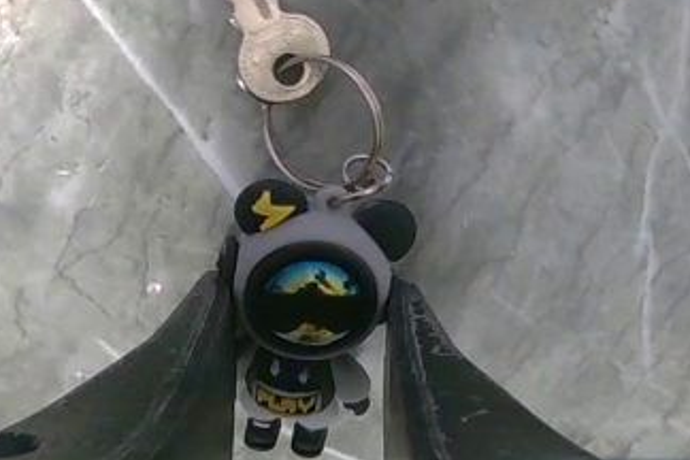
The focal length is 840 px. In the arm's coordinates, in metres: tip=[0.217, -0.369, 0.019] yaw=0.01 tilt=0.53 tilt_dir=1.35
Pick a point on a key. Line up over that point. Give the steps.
Key: at (275, 35)
Going straight down, the gripper lands at: (321, 298)
Offset right in the image ≈ -0.008 m
Offset up in the image ≈ 0.046 m
Image right, in the arm's axes = (cos(yaw), sin(yaw)) = (cos(0.01), sin(0.01)) = (1.000, 0.010)
Image up, in the arm's axes = (-sin(yaw), cos(yaw)) = (-0.010, 1.000)
Move = offset right × image right + offset up × image up = -0.008 × (1.000, 0.010) + 0.046 × (-0.010, 1.000) = (-0.008, 0.046) m
New position = tip + move = (0.217, -0.369) + (-0.008, 0.046) = (0.209, -0.323) m
Length of the move = √((-0.008)² + 0.046²) = 0.047 m
Already lined up (within 0.02 m)? 0.047 ≥ 0.02, so no
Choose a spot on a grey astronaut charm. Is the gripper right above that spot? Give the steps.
Grey astronaut charm: at (318, 252)
Going straight down, the gripper lands at: (321, 298)
Offset right in the image ≈ -0.002 m
Offset up in the image ≈ 0.016 m
Image right, in the arm's axes = (cos(yaw), sin(yaw)) = (cos(0.01), sin(0.01)) = (1.000, 0.010)
Image up, in the arm's axes = (-sin(yaw), cos(yaw)) = (-0.010, 1.000)
Move = offset right × image right + offset up × image up = -0.002 × (1.000, 0.010) + 0.016 × (-0.010, 1.000) = (-0.002, 0.016) m
New position = tip + move = (0.217, -0.369) + (-0.002, 0.016) = (0.215, -0.353) m
Length of the move = √((-0.002)² + 0.016²) = 0.016 m
Lined up (within 0.02 m)? 0.016 < 0.02, so yes
